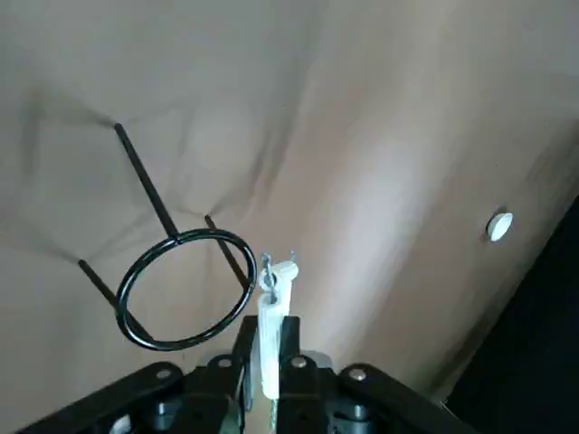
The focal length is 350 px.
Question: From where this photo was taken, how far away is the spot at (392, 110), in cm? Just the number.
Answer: 40.5

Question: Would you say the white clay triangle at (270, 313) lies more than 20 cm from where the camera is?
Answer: no

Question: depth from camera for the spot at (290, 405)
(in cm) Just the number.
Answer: 8.2

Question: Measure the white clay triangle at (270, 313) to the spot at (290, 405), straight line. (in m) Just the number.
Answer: 0.062

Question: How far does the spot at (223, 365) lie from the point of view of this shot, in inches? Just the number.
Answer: 4.3

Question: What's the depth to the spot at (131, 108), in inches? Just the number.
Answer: 9.8

